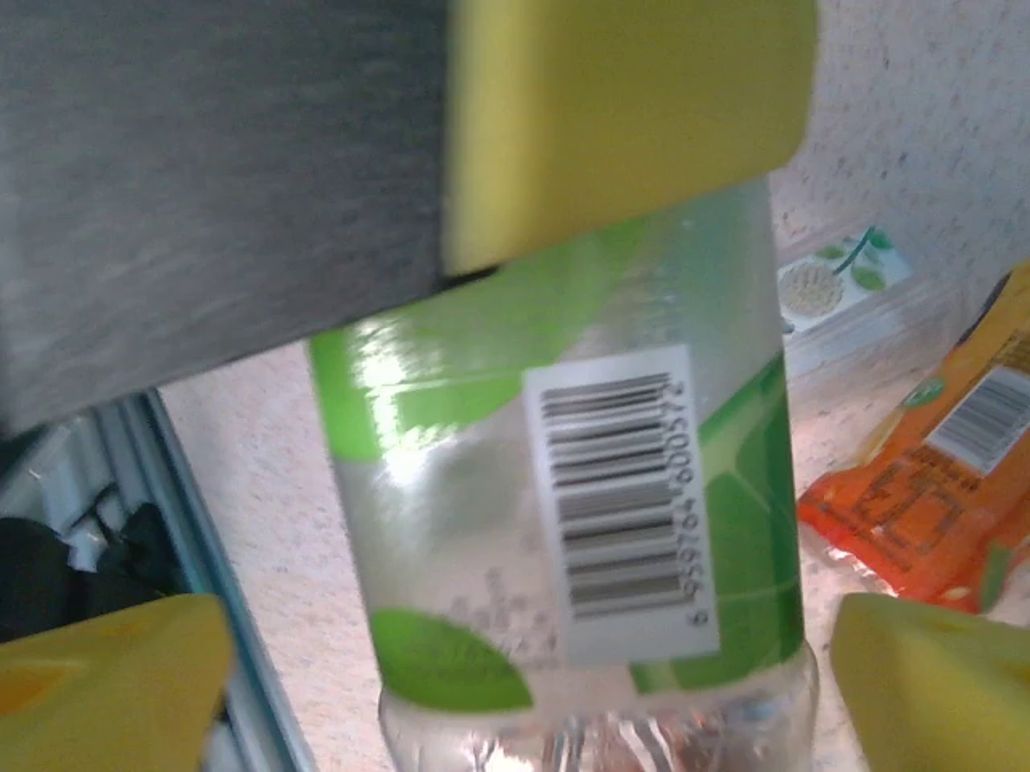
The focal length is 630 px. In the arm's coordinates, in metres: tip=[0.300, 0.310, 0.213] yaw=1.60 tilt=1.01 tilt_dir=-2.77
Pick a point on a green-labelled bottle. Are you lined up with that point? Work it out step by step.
Green-labelled bottle: at (564, 484)
Going straight down, the gripper lands at: (526, 626)
Error right in the picture: about 0.019 m
Error up in the picture: about 0.011 m
Picture right, in the arm's axes = (cos(yaw), sin(yaw)) = (cos(1.60), sin(1.60)) = (-0.029, 1.000)
Picture up, in the arm's axes = (-sin(yaw), cos(yaw)) = (-1.000, -0.029)
Move = error right * picture right + error up * picture up = 0.019 * (-0.029, 1.000) + 0.011 * (-1.000, -0.029) = (-0.012, 0.019) m
New position = tip + move = (0.300, 0.310) + (-0.012, 0.019) = (0.288, 0.329) m
Length of the move = sqrt((-0.012)^2 + 0.019^2) = 0.022 m
Lined up (within 0.02 m)? 0.022 >= 0.02, so no
